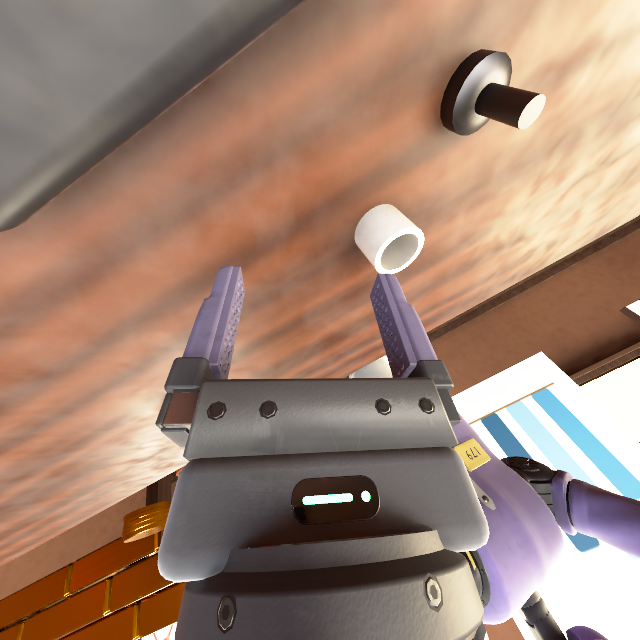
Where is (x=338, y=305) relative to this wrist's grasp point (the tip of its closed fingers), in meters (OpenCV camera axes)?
(0.023, 0.006, 0.101)

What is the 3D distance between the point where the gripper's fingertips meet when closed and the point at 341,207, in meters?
0.059

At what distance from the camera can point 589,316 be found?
6.984 ft

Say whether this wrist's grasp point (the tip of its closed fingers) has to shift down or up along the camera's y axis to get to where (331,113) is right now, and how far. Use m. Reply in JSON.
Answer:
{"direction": "up", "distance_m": 0.077}

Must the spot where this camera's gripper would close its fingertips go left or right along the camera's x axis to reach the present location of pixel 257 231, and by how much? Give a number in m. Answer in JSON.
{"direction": "left", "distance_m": 0.032}

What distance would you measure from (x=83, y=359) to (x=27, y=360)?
0.085ft

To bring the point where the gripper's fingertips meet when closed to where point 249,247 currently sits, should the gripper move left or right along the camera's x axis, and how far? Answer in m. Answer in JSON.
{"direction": "left", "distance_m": 0.039}

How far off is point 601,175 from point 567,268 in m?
3.039

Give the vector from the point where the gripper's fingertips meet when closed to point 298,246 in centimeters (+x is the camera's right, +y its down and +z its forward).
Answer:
(-0.9, -2.9, 3.5)

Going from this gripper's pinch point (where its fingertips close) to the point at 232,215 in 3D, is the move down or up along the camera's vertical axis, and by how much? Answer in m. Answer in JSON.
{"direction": "up", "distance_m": 0.037}

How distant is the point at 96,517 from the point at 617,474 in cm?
370.7

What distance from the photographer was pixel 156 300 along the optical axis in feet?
0.510

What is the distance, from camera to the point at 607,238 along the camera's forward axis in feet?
7.614

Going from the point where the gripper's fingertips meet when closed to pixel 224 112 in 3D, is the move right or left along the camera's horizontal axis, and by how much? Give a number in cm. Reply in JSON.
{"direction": "left", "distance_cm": 3.5}

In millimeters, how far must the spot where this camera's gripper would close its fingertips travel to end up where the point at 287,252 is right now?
47

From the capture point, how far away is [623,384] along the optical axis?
1.818 m

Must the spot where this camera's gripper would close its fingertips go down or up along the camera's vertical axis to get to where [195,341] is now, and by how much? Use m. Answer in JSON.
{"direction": "down", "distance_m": 0.028}

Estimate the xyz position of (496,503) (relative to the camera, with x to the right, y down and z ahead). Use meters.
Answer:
(0.261, 0.272, 0.360)

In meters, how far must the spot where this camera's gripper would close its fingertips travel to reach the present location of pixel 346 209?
0.061

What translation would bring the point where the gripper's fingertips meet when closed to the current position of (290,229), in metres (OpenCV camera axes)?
(-0.013, -0.036, 0.023)
